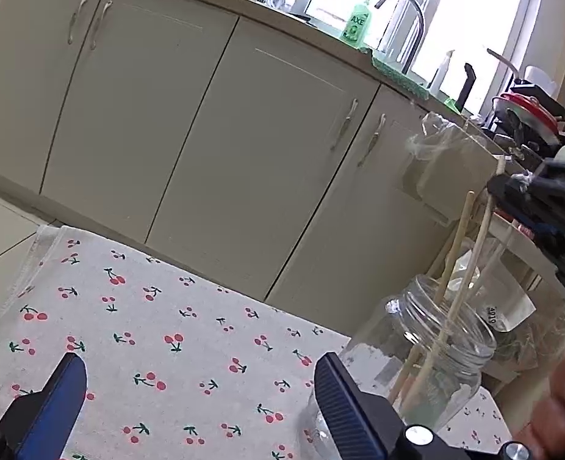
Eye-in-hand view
Distance of point (478, 104) from the lens? [millimeters] No need to be exact. Answer: 1475 millimetres
Distance of point (454, 11) from the lens? [millimeters] No need to be exact. Answer: 1348 millimetres
Distance of point (449, 220) from the lens? [millimeters] No need to be exact. Answer: 846 millimetres
Distance of point (230, 46) from the lens? [millimeters] No need to be exact. Answer: 829 millimetres
Distance of point (387, 320) from the lens? [millimeters] No need to be exact. Answer: 199 millimetres
